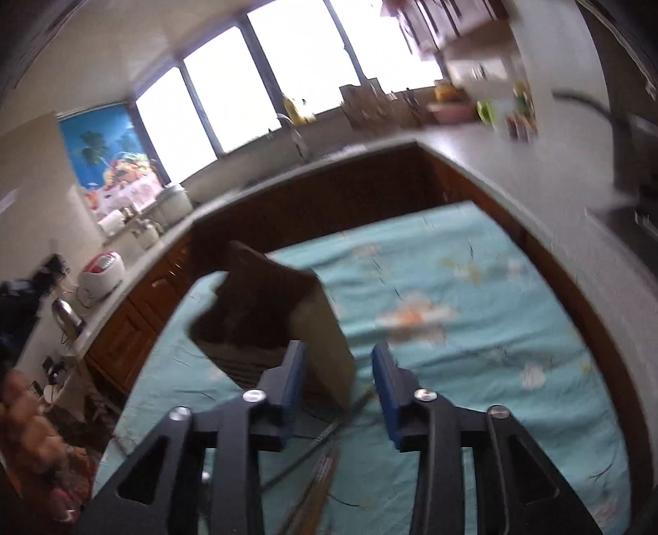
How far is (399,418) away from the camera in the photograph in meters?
0.071

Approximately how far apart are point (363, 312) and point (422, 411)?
284mm

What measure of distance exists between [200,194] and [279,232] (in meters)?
1.096

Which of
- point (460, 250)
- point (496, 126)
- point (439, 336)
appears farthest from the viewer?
point (496, 126)

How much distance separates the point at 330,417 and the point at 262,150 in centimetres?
190.9

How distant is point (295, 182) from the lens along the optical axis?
125.4 cm

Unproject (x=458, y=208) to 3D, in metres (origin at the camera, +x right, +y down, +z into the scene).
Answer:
(0.270, -0.160, 0.490)

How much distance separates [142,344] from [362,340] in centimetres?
117.6

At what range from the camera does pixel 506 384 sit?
0.197 meters

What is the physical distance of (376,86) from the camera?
1193 millimetres

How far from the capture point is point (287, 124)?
5.058 ft

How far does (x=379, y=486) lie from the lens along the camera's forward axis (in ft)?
0.557

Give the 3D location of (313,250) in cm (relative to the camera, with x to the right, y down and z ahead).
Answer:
(-4.6, -6.8, 54.3)

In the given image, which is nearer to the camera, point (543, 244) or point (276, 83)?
point (543, 244)

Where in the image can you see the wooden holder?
[284, 317]

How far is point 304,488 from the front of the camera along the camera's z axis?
7.35 inches

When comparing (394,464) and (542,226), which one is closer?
(394,464)

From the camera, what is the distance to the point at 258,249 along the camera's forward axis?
1.533m
